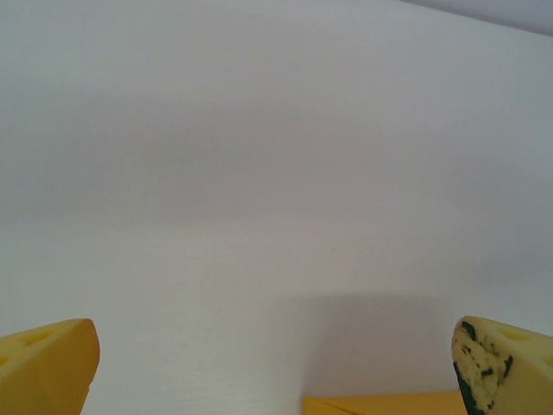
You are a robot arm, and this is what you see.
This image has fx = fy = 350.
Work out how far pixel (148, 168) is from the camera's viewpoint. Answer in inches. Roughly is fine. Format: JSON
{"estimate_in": 11}
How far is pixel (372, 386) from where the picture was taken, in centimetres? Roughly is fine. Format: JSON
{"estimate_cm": 28}
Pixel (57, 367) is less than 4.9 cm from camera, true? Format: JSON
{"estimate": false}
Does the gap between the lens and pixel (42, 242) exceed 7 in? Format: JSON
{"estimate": true}
